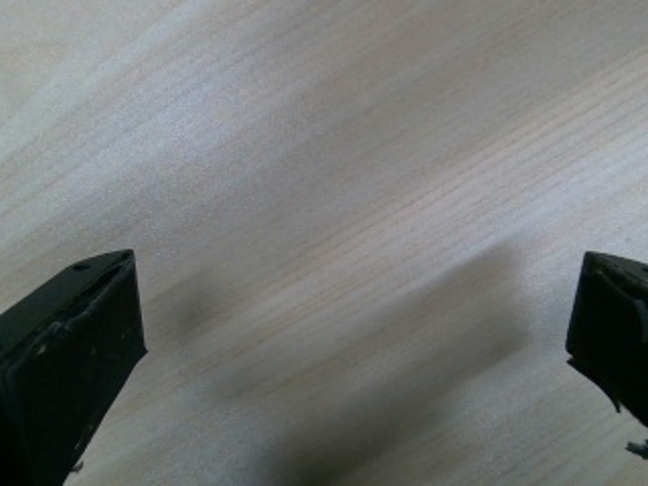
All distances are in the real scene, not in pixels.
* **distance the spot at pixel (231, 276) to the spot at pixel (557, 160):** 8.6cm
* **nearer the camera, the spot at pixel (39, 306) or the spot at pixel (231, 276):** The spot at pixel (39, 306)
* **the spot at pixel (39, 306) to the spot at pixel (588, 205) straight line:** 11.9cm
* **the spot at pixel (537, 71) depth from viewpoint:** 10.9cm
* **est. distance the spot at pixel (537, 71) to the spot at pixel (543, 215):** 3.6cm
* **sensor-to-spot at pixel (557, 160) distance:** 10.9cm
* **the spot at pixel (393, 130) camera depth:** 10.9cm
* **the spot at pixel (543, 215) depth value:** 11.0cm
